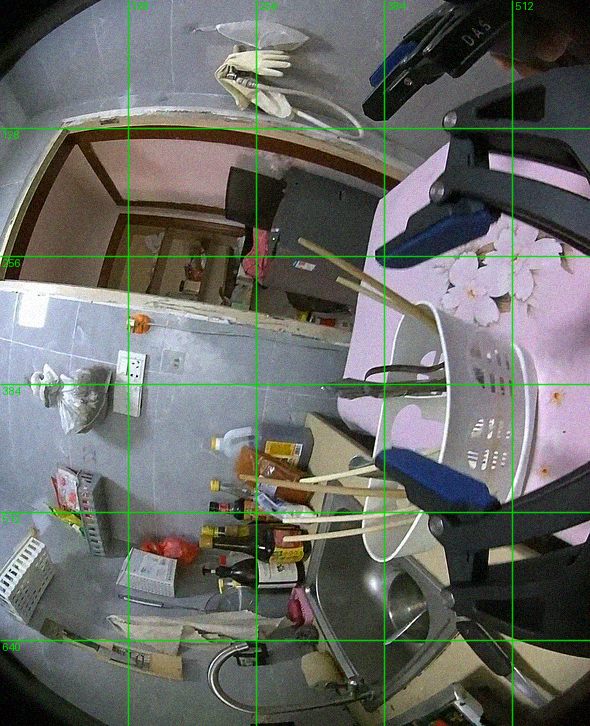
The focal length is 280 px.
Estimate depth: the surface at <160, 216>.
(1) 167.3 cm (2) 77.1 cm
(1) 167.3 cm
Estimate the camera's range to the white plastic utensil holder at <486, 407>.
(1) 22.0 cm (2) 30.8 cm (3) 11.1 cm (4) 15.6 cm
(4) 15.6 cm
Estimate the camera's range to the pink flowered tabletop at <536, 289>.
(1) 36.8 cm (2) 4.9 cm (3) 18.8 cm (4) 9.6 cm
(3) 18.8 cm
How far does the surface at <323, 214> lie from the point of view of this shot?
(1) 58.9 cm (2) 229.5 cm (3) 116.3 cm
(3) 116.3 cm
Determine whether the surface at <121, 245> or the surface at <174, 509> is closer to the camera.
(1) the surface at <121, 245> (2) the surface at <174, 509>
(2) the surface at <174, 509>
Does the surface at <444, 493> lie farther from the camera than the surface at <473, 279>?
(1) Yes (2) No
(2) No
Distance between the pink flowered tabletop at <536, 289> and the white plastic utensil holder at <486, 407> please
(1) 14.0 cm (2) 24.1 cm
(1) 14.0 cm
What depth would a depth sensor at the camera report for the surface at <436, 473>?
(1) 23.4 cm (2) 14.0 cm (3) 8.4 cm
(3) 8.4 cm
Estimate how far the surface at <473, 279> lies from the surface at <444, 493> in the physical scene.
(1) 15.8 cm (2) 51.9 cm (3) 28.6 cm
(3) 28.6 cm
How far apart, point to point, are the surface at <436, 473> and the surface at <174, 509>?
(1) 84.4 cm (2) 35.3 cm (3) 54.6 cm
(1) 84.4 cm
